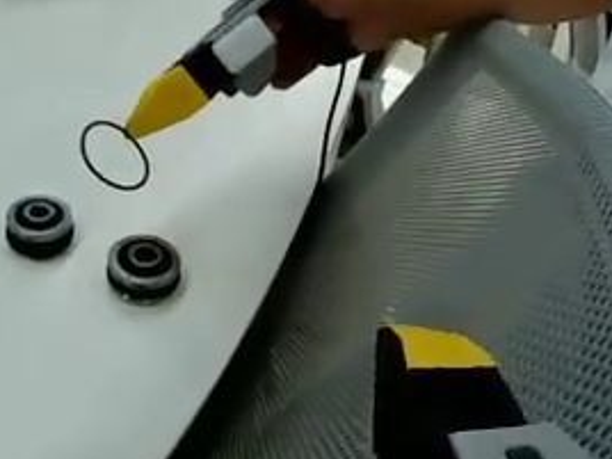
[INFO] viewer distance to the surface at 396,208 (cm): 31.0
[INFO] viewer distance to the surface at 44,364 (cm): 21.3
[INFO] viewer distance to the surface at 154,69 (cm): 50.9
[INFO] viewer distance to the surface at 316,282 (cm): 32.1
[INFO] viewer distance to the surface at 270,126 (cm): 46.5
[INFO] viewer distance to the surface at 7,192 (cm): 29.3
